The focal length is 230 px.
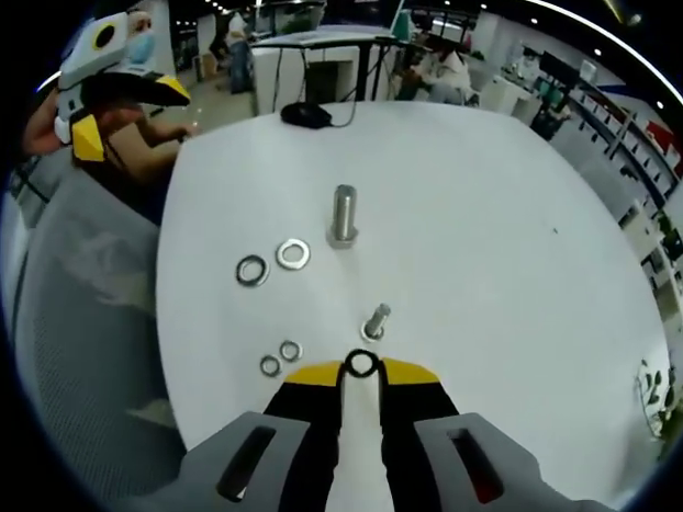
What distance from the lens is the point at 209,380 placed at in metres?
0.161

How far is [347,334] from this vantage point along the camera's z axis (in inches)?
7.60

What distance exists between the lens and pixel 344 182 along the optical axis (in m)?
0.301

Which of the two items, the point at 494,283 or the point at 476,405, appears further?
the point at 494,283

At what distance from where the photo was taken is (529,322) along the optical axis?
0.647 feet

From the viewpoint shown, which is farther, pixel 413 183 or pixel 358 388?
pixel 413 183

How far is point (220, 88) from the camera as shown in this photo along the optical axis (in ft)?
10.160

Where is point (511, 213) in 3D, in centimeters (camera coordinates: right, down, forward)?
(26.8, -7.0, 29.5)

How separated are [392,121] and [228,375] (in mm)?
511

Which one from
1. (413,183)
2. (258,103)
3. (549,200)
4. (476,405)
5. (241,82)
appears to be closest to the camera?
(476,405)

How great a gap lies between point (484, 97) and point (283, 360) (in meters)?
3.452

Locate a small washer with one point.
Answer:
(361, 365)

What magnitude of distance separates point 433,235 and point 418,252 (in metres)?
0.035

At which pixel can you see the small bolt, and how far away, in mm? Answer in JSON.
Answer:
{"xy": [377, 318], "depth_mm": 153}

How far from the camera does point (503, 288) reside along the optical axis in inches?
8.71

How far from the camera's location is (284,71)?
1438 millimetres

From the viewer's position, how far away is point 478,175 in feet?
1.113

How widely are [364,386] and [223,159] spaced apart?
0.383m

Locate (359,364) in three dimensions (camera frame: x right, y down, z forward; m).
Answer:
(0.014, 0.090, 0.178)
